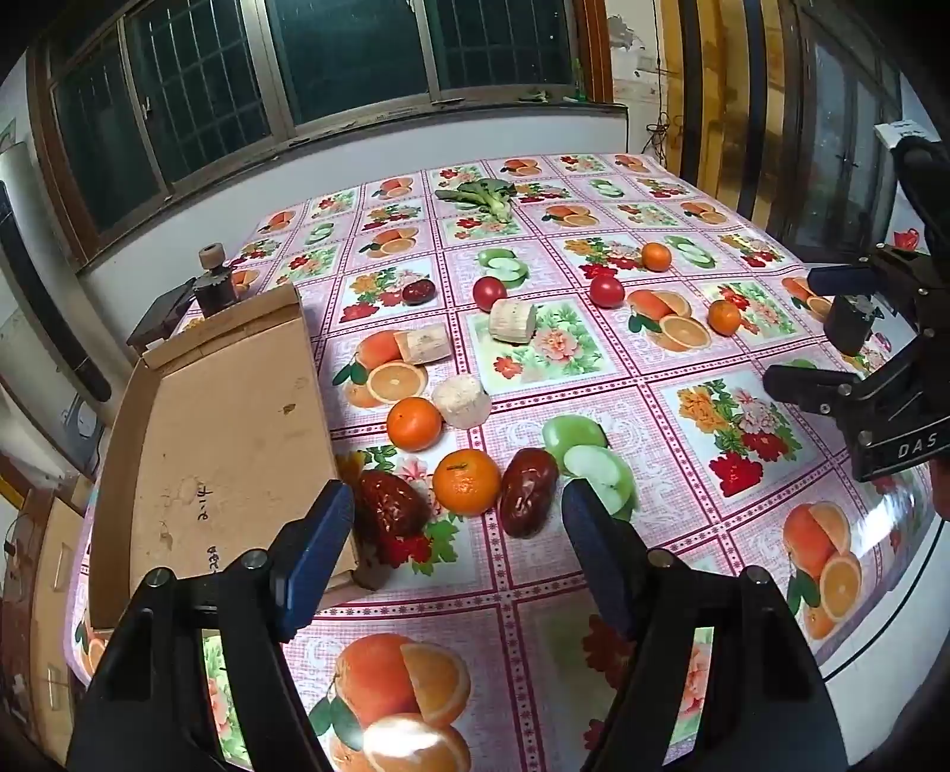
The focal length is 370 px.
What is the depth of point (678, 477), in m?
0.18
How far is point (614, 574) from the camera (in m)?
0.07
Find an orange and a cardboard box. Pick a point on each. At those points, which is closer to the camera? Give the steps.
Orange: pixel (466, 481), depth ≈ 17.8 cm
Cardboard box: pixel (219, 454), depth ≈ 23.4 cm
Compare the depths: 17.8 < 23.4
Closer: orange
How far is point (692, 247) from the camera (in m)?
0.37
